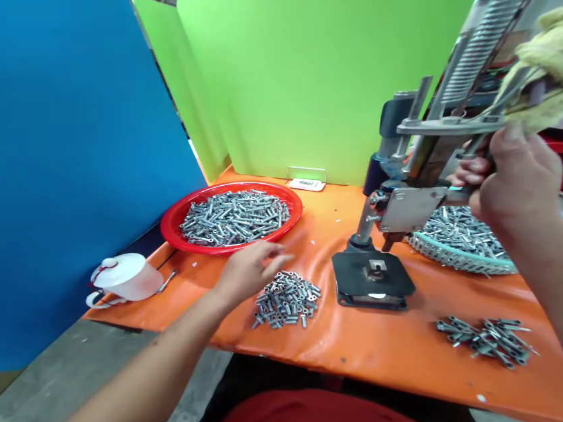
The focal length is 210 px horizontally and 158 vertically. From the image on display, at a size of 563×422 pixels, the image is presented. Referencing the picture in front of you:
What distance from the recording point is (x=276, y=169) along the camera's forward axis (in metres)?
0.79

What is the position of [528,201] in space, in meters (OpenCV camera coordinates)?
(0.209, -0.011, 0.181)

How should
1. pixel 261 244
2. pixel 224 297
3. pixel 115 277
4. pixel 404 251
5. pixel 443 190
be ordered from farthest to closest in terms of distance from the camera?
pixel 404 251 → pixel 115 277 → pixel 261 244 → pixel 224 297 → pixel 443 190

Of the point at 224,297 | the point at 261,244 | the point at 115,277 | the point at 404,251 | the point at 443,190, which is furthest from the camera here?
the point at 404,251

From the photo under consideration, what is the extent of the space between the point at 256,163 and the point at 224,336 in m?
0.69

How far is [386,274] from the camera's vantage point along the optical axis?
1.297 ft

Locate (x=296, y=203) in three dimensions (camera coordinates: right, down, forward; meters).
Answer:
(0.036, -0.025, 0.513)

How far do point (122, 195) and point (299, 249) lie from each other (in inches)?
16.74

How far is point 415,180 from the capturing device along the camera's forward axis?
0.714 ft

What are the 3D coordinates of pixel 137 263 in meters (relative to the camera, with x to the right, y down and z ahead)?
(-0.275, 0.133, 0.391)

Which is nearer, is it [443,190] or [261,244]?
[443,190]

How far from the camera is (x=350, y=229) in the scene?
549 mm

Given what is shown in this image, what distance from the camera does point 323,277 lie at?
43.2cm

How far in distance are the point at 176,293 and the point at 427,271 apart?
51.5 centimetres

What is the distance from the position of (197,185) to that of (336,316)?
54.4 centimetres

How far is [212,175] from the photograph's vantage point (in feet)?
2.79

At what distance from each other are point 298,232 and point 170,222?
32.0cm

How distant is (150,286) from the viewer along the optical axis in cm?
42.1

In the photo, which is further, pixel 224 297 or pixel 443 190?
pixel 224 297

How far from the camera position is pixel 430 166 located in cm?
20.1

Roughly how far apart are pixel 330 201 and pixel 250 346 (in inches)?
20.30

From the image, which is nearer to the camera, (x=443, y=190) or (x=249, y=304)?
(x=443, y=190)

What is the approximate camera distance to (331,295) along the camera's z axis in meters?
0.40
